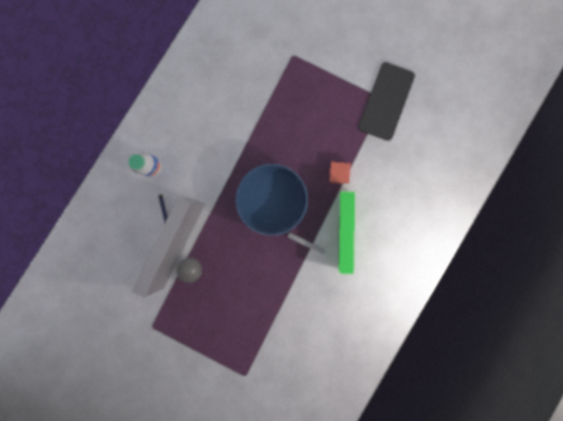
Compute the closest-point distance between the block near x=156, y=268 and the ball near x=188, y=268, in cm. approx. 1.0 cm
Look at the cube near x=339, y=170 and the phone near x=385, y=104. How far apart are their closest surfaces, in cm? approx. 7.6 cm
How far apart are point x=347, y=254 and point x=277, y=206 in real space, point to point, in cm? approx. 19.8 cm
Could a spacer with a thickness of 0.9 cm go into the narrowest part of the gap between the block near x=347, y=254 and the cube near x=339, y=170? yes
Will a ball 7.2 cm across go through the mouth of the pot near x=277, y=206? yes
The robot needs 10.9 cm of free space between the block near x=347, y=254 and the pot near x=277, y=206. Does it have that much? no
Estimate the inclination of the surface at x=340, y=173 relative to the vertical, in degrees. approx. 90°
